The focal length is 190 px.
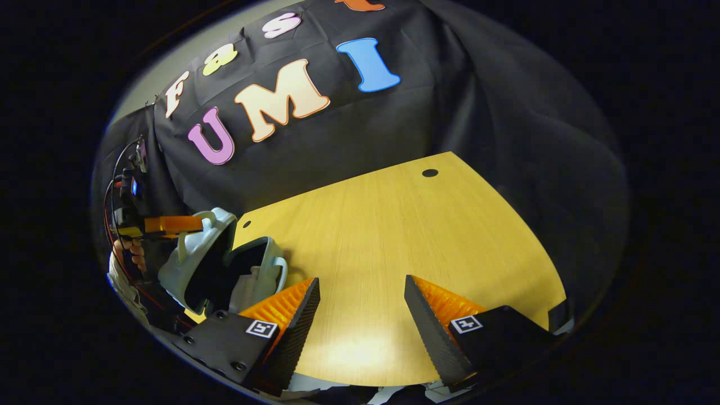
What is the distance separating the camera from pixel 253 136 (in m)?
0.65

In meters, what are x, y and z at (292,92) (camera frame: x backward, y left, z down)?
(-0.546, 0.271, -0.521)

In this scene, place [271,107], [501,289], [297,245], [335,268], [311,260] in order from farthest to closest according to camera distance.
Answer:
[271,107] → [297,245] → [311,260] → [335,268] → [501,289]

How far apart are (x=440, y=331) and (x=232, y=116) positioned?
38.73 inches

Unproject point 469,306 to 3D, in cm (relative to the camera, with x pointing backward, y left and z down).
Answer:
(-8.3, -7.0, 7.2)

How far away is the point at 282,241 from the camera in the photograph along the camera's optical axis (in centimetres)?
56.4

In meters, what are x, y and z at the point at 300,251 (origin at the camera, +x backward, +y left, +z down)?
(-0.489, 0.173, 0.145)

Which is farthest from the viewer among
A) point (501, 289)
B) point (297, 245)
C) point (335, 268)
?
point (297, 245)

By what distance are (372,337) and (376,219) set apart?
33.5cm

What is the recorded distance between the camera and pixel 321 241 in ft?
1.62

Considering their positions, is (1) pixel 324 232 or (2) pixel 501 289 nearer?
(2) pixel 501 289

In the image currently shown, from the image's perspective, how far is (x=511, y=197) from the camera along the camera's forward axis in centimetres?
67.1

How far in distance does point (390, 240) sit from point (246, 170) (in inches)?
30.90

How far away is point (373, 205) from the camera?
1.788 feet

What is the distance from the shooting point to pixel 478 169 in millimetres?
715

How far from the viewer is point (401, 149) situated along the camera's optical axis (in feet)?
2.28

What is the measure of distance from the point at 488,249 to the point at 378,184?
1.457 ft

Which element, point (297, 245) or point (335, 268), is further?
point (297, 245)

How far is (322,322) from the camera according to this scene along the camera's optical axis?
0.28 meters

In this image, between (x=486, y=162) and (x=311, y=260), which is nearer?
(x=311, y=260)

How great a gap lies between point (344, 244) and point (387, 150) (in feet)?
1.55

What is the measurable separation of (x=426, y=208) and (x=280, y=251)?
1.404 feet

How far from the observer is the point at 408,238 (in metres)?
0.39
